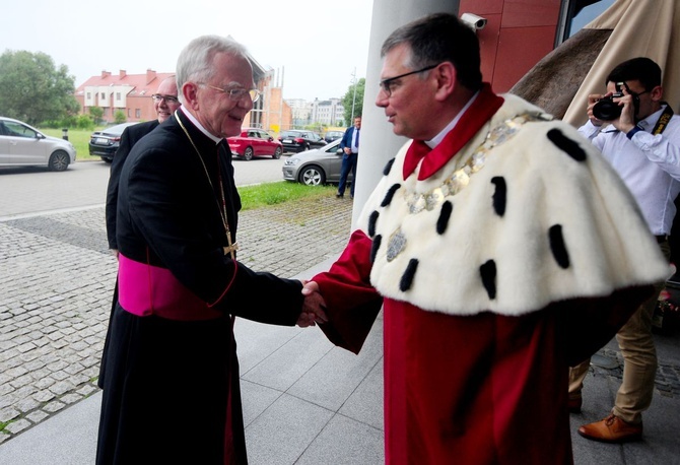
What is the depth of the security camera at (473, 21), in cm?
616.0
